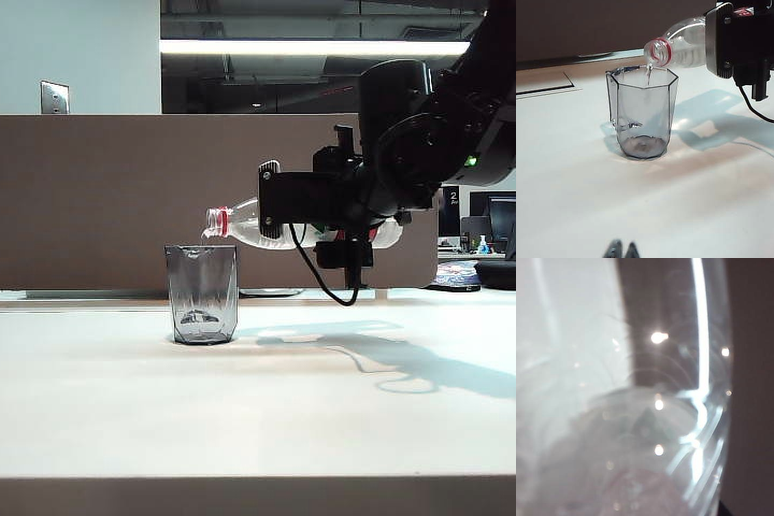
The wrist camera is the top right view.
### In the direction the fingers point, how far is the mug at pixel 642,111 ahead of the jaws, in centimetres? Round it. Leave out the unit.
27

